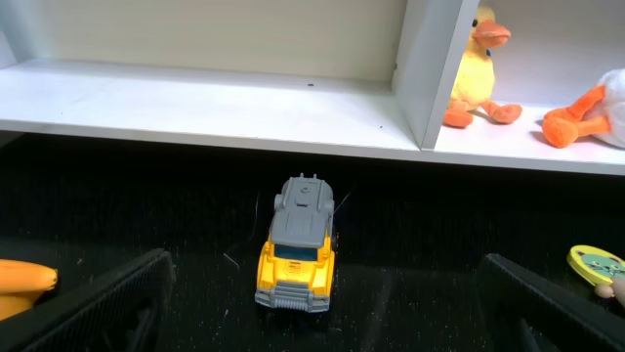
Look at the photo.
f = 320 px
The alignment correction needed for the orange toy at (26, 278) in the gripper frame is 219 mm left and 101 mm down.
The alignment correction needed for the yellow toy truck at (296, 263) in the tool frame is 14 mm left and 88 mm down.
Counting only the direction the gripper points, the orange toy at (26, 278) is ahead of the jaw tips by 95 mm.
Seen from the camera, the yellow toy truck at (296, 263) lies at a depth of 235 mm.
